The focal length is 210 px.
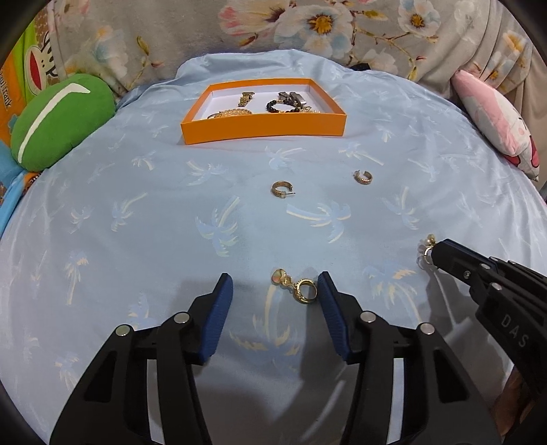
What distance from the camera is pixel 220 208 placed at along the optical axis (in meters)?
0.168

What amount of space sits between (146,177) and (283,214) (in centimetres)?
16.1

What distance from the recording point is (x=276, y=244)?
0.145 metres

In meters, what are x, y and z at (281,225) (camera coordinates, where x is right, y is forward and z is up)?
(0.006, 0.156, -0.002)

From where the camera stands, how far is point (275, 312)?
0.115 m

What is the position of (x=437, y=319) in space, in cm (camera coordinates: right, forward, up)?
(11.2, 10.0, -6.6)

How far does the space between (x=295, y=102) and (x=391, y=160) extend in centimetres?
18.9

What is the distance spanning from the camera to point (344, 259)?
5.35 inches

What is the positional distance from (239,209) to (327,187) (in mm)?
81

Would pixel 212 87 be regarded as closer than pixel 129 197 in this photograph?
No

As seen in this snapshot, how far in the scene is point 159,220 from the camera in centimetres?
16.1

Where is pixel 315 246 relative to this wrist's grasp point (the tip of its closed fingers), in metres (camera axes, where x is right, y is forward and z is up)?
(0.029, 0.013, 0.018)

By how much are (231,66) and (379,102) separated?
1.182 feet

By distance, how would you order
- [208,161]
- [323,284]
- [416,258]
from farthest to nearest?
1. [208,161]
2. [416,258]
3. [323,284]

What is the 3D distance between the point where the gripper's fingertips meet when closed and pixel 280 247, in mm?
23

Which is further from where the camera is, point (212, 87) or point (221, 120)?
point (212, 87)

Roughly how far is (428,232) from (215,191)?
0.193 metres

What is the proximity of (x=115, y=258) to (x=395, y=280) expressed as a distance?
0.214m

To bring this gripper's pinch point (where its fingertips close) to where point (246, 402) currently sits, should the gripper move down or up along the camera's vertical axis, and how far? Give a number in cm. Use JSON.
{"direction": "down", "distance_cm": 6.0}

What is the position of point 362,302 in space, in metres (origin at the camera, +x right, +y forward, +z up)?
(0.055, 0.115, -0.049)

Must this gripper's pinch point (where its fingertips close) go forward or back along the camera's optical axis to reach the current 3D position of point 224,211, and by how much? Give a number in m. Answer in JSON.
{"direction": "forward", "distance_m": 0.035}

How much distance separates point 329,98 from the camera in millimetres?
275

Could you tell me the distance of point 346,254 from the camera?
0.138m

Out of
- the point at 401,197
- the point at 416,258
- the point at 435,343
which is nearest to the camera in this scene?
the point at 435,343

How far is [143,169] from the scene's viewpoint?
211 mm

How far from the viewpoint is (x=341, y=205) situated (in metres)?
0.168

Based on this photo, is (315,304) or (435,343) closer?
(435,343)
